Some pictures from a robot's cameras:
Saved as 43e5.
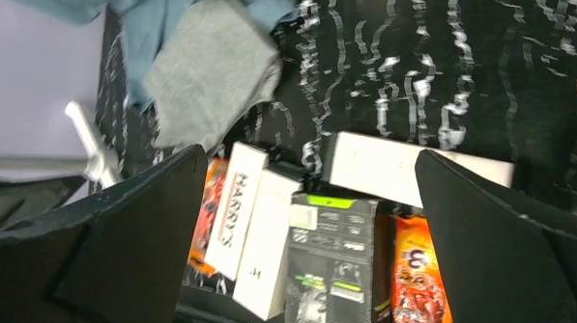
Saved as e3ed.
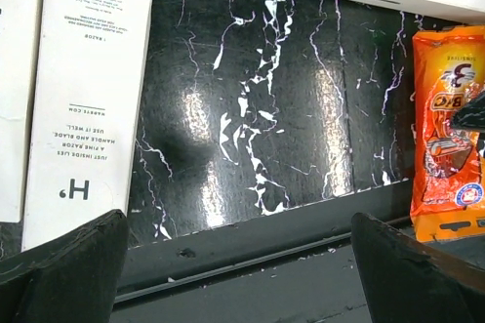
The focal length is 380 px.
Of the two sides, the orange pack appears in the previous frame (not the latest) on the right.
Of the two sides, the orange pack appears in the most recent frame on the right.
